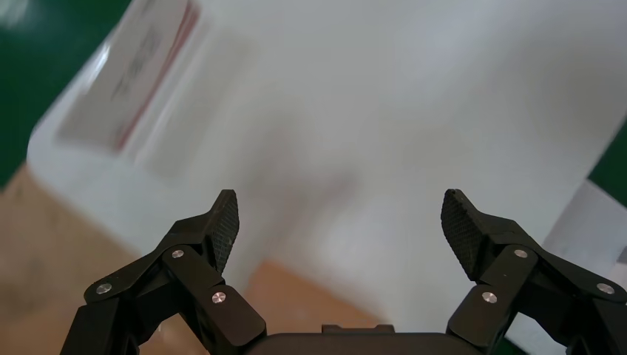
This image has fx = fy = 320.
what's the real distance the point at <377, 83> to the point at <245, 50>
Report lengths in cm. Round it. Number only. 14
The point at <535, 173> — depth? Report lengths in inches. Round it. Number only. 14
